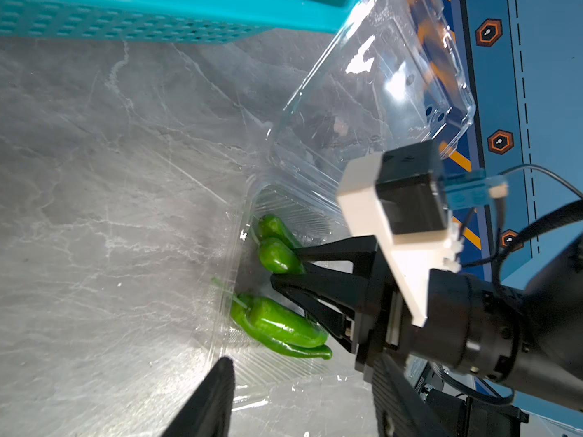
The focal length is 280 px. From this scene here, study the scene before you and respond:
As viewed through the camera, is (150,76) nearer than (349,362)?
Yes

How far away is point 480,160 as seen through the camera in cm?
56.5

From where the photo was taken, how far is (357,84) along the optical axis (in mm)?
364

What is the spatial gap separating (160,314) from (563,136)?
0.668m

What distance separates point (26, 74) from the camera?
0.484ft

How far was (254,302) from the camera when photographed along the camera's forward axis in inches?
8.49

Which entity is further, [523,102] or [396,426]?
[523,102]

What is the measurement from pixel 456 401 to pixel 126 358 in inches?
18.57

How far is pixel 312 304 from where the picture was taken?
0.219 metres

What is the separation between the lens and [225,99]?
22.5 cm

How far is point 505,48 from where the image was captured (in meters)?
0.490

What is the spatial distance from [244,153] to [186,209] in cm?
6.7

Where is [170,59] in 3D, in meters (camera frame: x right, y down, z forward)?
(-0.084, -0.104, 0.197)

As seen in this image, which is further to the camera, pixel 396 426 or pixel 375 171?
pixel 375 171

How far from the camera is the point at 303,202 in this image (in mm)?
282

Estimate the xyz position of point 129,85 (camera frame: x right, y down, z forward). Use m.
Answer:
(-0.101, -0.079, 0.180)

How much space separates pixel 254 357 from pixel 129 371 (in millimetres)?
93
